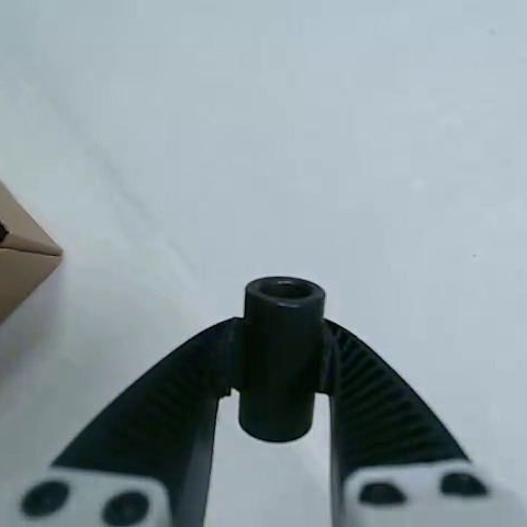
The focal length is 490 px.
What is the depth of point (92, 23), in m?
0.32
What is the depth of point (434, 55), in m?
0.30
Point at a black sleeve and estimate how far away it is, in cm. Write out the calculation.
Pixel: (281, 358)
Edge pixels: (242, 355), (321, 364)
Size in the image = sqrt((321 - 242)^2 + (364 - 355)^2) = 80 px
Physical size ≈ 2.1 cm
Distance from the camera = focal length * physical size / size in the image = 490 * 2.1 / 80 = 12.9 cm
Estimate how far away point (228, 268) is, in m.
0.30
